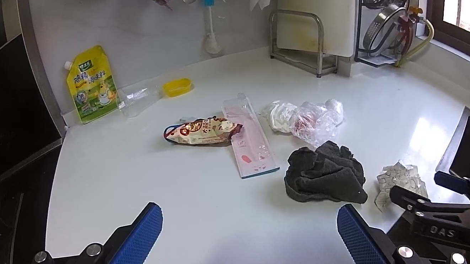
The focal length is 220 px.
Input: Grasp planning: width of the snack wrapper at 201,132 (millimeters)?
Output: Just about 43 mm.
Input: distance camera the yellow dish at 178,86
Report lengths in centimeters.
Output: I'd estimate 53.7 cm.
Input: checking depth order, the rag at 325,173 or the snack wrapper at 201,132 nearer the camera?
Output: It looks like the rag is nearer.
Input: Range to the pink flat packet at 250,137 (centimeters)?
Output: I'd estimate 34.2 cm.
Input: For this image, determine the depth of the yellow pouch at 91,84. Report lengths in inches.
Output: Roughly 16.9 in.
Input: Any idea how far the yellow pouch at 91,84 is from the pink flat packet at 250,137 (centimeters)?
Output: Close to 43.7 cm.
